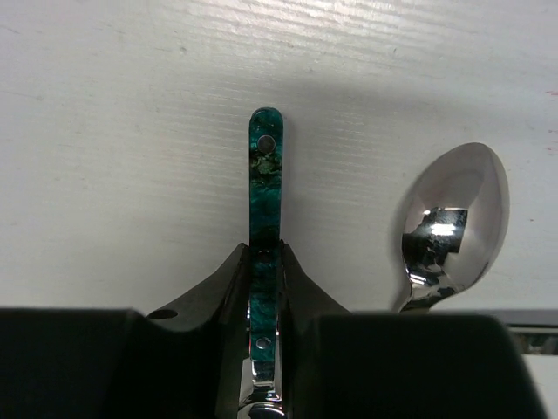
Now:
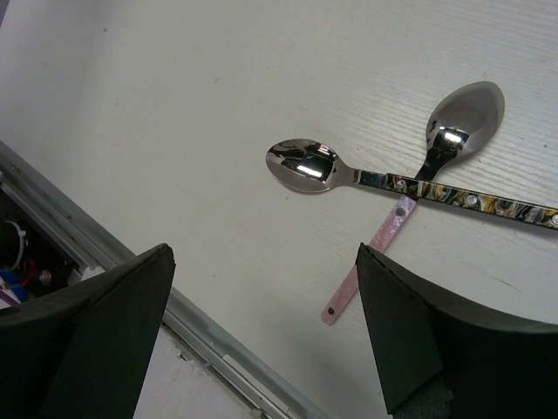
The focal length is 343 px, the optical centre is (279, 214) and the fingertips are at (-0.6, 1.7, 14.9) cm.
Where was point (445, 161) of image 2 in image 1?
[438, 297]
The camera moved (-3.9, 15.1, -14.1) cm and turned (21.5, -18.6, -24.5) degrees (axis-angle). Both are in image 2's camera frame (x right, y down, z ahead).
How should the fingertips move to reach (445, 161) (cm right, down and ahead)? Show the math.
Match in image 1: (438, 297)
Lens distortion: small
Corrected for the turn = (438, 297) rotated by (-21.5, 18.6, 24.5) degrees = (555, 632)
Parallax in y = 632 - 161 = 471 px
Pixels from centre = 632 - 214 = 418 px
Depth = (focal length * move down - pixels from centre * move ahead) / parallax = (343 * 15.1 - 418 * (-14.1)) / 471 = (5179.3 - (-5893.8)) / 471 = 11073.1 / 471 = 23.5 cm
Right of the camera = (x - centre x) * depth / focal length = (445 - 279) * 23.5 / 343 = 11.4 cm
Down from the camera = (y - centre y) * depth / focal length = (161 - 214) * 23.5 / 343 = -3.6 cm
Offset = (right, down, depth) - fingertips = (11.4, -3.6, 23.5) - (-0.6, 1.7, 14.9) = (12.0, -5.3, 8.6) cm
If I closed now, would that point be between the fingertips? no
